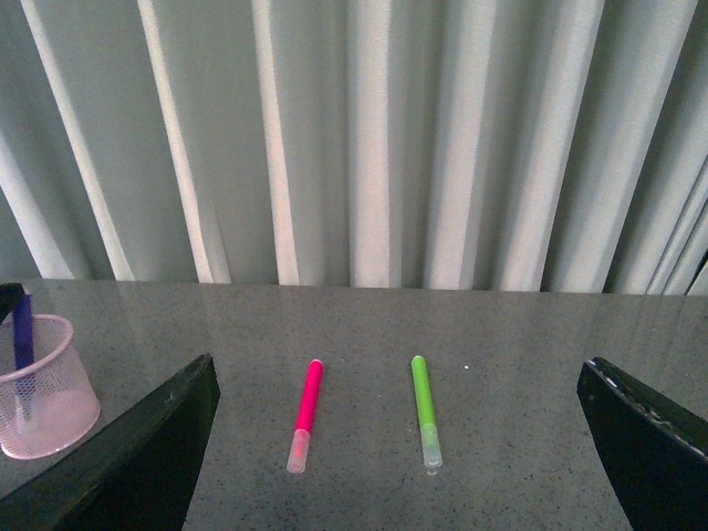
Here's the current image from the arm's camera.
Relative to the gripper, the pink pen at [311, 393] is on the left.
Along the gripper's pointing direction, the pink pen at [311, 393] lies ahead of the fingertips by 251 millimeters.
